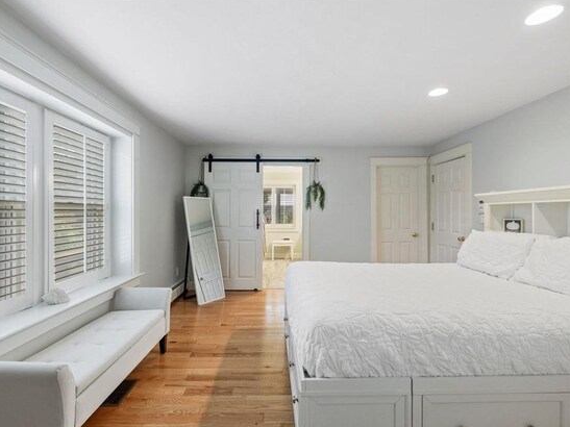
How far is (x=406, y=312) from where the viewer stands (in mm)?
1540

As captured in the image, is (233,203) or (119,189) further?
(233,203)

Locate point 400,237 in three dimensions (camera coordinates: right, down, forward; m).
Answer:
(1.87, 0.40, 4.84)

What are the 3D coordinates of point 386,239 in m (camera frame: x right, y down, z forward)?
(1.63, 0.42, 4.85)

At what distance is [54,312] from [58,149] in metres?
1.17

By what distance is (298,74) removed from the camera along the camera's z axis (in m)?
2.30

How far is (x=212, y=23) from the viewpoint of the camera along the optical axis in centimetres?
167

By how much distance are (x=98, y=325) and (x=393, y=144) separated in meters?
4.33

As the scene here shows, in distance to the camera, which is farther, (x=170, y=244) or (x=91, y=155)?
(x=170, y=244)

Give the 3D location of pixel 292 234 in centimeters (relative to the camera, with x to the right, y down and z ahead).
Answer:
(18, 56, 772)

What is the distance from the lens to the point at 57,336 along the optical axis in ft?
6.39

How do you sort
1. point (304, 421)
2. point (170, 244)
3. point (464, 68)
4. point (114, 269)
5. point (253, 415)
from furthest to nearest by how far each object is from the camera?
point (170, 244) > point (114, 269) > point (464, 68) > point (253, 415) > point (304, 421)

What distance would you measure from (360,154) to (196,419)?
4106 mm

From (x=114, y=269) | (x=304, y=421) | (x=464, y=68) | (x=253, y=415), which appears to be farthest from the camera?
(x=114, y=269)

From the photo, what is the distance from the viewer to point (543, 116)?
274 centimetres

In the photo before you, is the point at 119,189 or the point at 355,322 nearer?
the point at 355,322

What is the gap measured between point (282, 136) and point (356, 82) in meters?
1.84

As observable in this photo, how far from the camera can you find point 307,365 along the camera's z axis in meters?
1.42

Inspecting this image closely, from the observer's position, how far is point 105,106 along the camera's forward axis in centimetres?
244

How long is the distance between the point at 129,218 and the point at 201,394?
178 cm

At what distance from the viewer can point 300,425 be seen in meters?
1.40

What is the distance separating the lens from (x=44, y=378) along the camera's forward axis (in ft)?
4.32

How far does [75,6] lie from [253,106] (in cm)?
166
